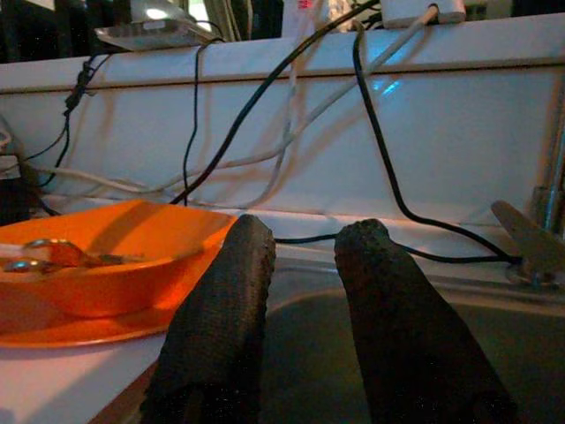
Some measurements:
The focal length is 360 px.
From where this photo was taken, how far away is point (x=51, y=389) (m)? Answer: 0.194 metres
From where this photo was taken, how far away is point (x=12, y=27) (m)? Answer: 0.541 metres
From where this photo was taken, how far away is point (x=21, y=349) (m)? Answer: 0.228 metres
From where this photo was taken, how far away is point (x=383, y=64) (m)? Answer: 0.340 metres
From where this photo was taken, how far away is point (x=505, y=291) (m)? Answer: 0.301 metres
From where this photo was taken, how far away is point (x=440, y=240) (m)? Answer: 0.363 metres
